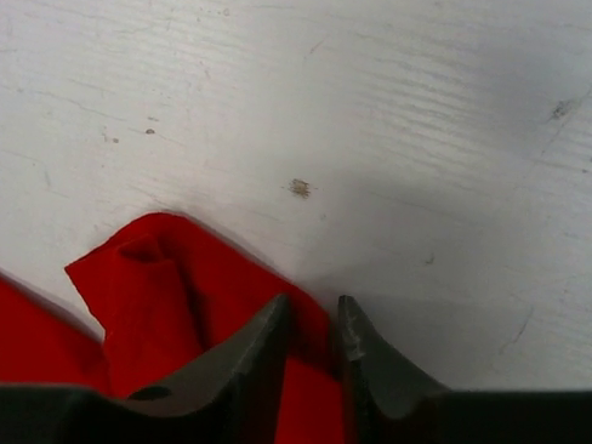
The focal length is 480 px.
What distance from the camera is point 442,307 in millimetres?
136

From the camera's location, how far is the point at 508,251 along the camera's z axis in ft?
0.41

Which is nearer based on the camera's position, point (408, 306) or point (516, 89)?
point (516, 89)

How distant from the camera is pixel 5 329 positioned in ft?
0.69

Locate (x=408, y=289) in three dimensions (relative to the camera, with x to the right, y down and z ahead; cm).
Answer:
(3.4, 2.0, 13.9)

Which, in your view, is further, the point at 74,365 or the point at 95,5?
the point at 74,365

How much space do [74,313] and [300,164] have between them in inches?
4.64

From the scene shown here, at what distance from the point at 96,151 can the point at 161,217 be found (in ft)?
0.12

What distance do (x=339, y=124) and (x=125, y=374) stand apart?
0.367 feet

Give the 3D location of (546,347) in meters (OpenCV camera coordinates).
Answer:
(0.070, 0.035, 0.126)

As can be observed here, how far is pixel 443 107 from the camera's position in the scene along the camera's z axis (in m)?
0.12

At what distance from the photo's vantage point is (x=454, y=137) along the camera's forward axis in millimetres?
125

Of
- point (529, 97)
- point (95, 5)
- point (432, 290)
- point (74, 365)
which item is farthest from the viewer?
point (74, 365)

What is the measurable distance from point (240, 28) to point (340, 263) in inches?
2.95

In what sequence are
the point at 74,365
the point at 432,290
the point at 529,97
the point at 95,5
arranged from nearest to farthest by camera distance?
the point at 529,97 → the point at 432,290 → the point at 95,5 → the point at 74,365

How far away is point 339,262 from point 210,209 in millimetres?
47

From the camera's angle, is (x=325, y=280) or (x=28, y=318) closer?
(x=325, y=280)

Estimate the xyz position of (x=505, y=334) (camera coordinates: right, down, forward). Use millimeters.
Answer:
(60, 32, 130)

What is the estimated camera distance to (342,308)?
0.14 meters

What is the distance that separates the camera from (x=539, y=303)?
12.5 cm

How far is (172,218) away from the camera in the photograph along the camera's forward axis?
0.16m

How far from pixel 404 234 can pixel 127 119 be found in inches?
3.92

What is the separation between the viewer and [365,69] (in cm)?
13.1
